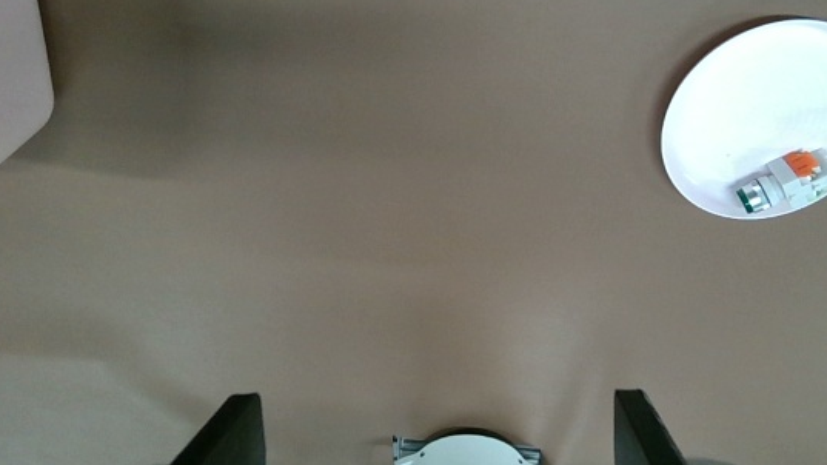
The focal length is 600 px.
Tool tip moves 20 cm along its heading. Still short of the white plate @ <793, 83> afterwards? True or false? true
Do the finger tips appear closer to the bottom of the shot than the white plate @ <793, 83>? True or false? true
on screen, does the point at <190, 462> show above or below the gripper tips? below
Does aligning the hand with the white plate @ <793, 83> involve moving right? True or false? true
